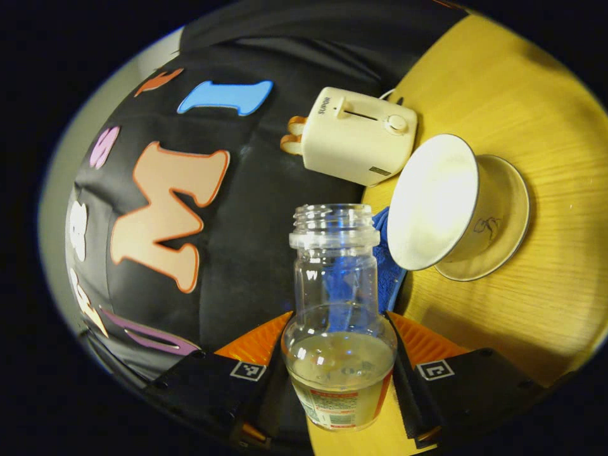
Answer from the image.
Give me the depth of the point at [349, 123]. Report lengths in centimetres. 21.0 cm.
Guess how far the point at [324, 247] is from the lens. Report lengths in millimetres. 85 mm.
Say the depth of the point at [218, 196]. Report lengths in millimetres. 412 mm.
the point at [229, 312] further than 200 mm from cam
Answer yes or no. Yes.
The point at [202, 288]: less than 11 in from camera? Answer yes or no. No.
